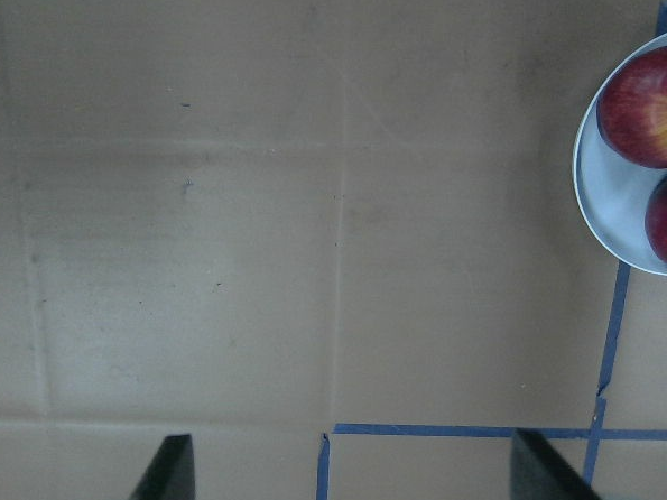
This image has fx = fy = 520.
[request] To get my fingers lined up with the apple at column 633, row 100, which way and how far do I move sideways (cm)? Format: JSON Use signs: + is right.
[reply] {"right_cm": 19.5}
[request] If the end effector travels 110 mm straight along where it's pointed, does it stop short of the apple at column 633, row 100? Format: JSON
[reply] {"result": true}
